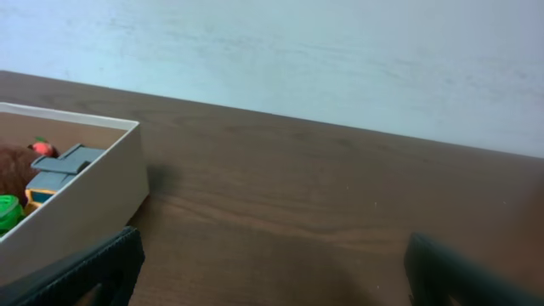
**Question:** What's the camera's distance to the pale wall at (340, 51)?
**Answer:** 52.5 centimeters from the camera.

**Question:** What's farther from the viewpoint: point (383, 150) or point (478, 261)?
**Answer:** Point (383, 150) is more distant.

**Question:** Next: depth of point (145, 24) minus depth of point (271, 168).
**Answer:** It's 11.8 centimeters deeper.

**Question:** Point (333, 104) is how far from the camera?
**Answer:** The camera is 58.2 centimeters from point (333, 104).

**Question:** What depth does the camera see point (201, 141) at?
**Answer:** It's about 47.9 centimeters away.

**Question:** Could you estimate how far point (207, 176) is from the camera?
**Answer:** Close to 40.0 centimeters.

